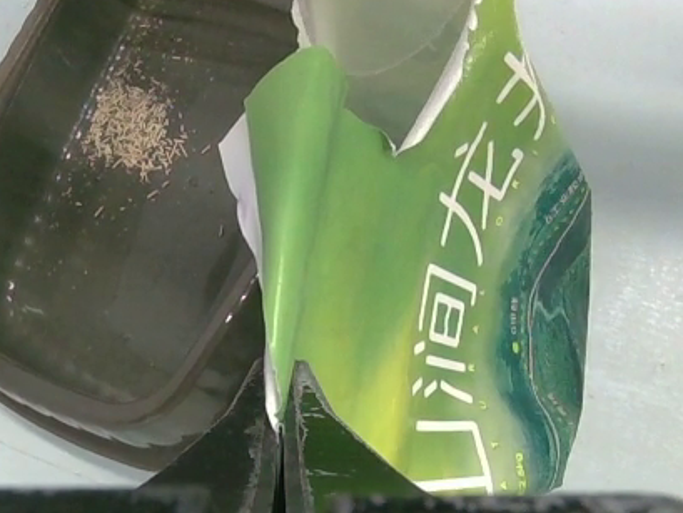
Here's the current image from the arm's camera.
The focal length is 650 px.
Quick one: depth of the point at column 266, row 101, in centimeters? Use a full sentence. From where the picture was taken, the point at column 266, row 101 is about 13.8 cm away.
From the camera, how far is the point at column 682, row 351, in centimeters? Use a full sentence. From where the picture was taken, the point at column 682, row 351 is about 37.6 cm away.
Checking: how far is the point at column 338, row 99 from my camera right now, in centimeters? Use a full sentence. From where the picture was taken, the point at column 338, row 99 is about 14.2 cm away.
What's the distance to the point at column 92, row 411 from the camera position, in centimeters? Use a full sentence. The point at column 92, row 411 sits 31.3 cm from the camera.
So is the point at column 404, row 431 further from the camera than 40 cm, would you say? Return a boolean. false
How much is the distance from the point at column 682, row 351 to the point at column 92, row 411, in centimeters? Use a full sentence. The point at column 682, row 351 and the point at column 92, row 411 sit about 32.1 cm from each other.
